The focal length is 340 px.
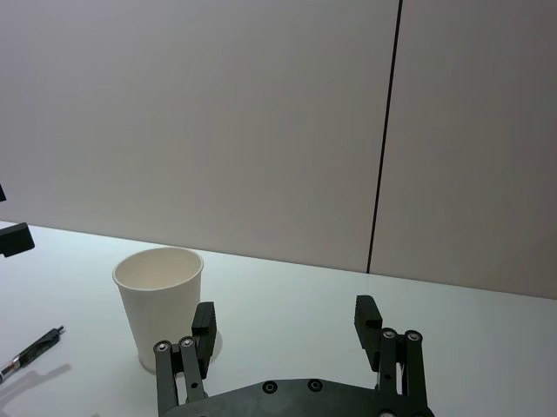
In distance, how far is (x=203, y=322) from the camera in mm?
148

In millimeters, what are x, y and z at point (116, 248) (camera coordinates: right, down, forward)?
(-292, 72, 625)

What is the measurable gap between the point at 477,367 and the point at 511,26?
385mm

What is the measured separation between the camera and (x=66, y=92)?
585 millimetres

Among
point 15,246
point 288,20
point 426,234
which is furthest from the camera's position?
point 426,234

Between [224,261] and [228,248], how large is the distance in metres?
0.03

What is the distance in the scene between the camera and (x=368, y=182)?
0.51 m

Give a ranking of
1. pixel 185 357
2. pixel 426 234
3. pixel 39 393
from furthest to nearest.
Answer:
pixel 426 234, pixel 39 393, pixel 185 357

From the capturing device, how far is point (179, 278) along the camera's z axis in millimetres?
386

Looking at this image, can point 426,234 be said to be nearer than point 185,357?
No

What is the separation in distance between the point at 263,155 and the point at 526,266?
16.17 inches

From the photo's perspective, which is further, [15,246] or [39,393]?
[39,393]

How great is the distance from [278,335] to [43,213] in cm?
58.0

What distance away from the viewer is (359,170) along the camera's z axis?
0.50 metres

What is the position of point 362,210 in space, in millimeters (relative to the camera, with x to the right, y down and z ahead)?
(132, 3, 522)

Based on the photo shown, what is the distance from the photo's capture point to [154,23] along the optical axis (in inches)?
20.02

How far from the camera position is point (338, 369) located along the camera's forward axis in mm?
374

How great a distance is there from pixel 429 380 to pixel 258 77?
1.446 ft

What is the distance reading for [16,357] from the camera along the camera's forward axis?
364 millimetres

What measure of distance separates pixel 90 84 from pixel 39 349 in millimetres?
414

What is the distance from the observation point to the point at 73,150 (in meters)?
0.63

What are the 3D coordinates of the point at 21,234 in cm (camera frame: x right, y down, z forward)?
(-17.6, 1.8, 23.5)

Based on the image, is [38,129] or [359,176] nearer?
[359,176]
